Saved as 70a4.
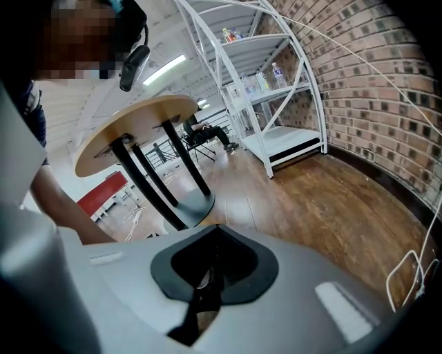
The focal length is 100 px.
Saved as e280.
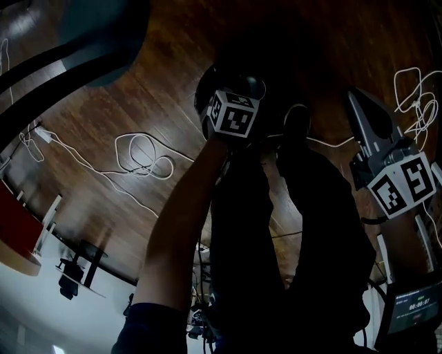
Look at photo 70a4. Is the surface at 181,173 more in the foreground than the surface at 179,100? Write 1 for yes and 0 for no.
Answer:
0
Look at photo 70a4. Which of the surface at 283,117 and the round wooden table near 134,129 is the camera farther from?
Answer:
the surface at 283,117
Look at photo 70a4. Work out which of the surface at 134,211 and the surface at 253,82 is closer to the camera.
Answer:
the surface at 253,82
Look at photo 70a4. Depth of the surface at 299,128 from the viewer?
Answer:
91.1 cm
